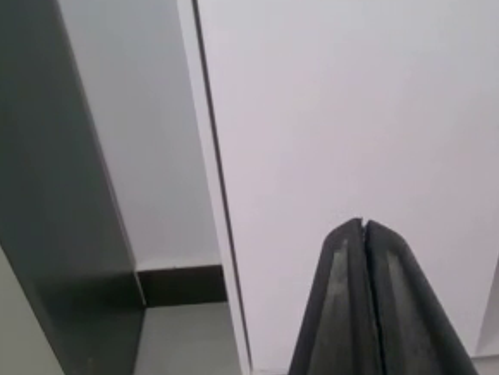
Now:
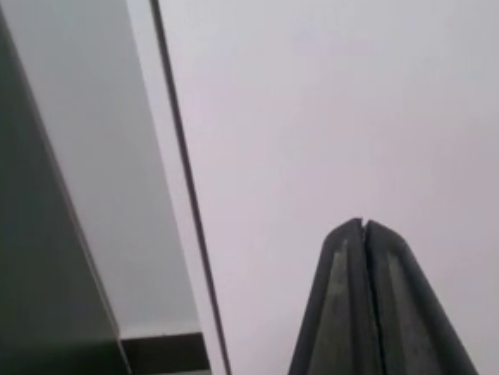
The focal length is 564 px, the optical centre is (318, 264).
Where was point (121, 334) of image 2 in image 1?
[137, 266]
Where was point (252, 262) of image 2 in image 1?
[249, 148]
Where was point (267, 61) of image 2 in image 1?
out of view
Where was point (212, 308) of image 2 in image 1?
[219, 189]
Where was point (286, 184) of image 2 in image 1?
[275, 82]
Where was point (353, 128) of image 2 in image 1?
[323, 36]
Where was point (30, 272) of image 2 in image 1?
[67, 189]
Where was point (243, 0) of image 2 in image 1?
out of view
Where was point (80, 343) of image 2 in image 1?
[104, 261]
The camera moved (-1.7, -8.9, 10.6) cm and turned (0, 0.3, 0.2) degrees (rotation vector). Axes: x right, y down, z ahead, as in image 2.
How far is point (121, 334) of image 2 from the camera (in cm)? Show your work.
Match in image 1: (137, 266)
Lens distortion: small
Without the rotation = (137, 266) rotated by (0, -0.3, -0.2) degrees = (134, 267)
Shift in y = 267 - 334 = -67 px
Pixels from centre = 267 - 264 = 3 px
Depth = (focal length * move down - pixels from centre * move ahead) / shift = (564 * (-8.9) - 3 * 10.6) / (-67) = (-5019.6 - 31.8) / (-67) = -5051.4 / (-67) = 75.4 cm
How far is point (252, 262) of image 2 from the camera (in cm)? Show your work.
Match in image 1: (249, 148)
Lens distortion: small
Without the rotation = (249, 148) rotated by (0, -0.3, -0.2) degrees = (246, 148)
Shift in y = 148 - 262 = -114 px
Pixels from centre = 148 - 264 = -116 px
Depth = (focal length * move down - pixels from centre * move ahead) / shift = (564 * (-8.9) - (-116) * 10.6) / (-114) = (-5019.6 - (-1229.6)) / (-114) = -3790 / (-114) = 33.2 cm
